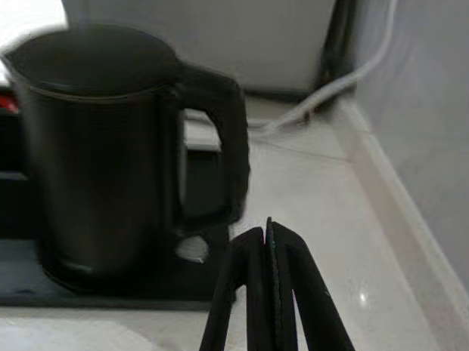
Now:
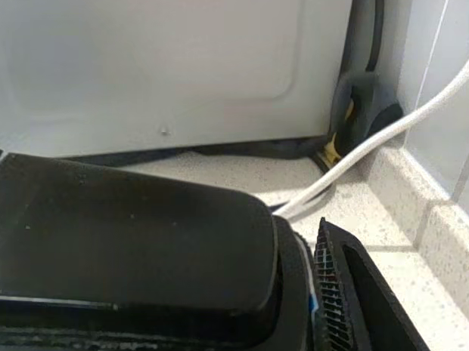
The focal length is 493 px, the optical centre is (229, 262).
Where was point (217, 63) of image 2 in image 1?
[247, 32]
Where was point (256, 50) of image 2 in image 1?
[272, 28]
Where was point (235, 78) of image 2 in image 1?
[256, 43]
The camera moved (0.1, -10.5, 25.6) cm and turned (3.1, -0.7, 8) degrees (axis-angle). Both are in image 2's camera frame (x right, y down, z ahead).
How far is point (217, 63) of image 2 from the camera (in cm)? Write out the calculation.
Same point in image 1: (247, 32)
Lens distortion: small
With the camera's turn undone = (247, 32) rotated by (-3.1, 0.7, -8) degrees = (223, 63)
Parallax in x = 223 - 217 = 6 px, too small to triangulate
Depth ≈ 38.6 cm
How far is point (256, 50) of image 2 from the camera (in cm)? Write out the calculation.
Same point in image 1: (272, 28)
Lens distortion: small
With the camera's turn undone = (272, 28) rotated by (-3.1, 0.7, -8) degrees = (247, 56)
Parallax in x = 247 - 256 = -9 px, too small to triangulate
Depth ≈ 38.6 cm
